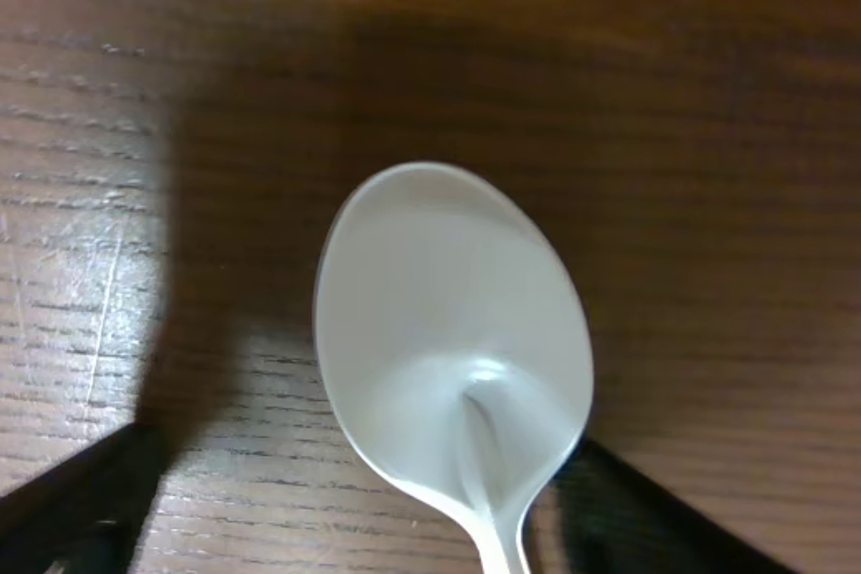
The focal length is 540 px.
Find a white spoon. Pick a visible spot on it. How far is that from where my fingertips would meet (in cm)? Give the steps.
Where the fingertips would meet: at (350, 471), depth ~ 9.5 cm
White spoon: at (453, 352), depth ~ 8.2 cm
Forward = object depth - fingertip depth = 8.2 - 9.5 = -1.3 cm
Right of the fingertips ~ 1.6 cm
Down from the fingertips ~ -2.3 cm
Straight-line distance = sqrt(forward**2 + right**2 + down**2) = sqrt((-1.3)**2 + 1.6**2 + (-2.3)**2) = 3.1 cm
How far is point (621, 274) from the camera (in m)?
0.083
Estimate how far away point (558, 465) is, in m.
0.085
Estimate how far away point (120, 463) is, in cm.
8.0
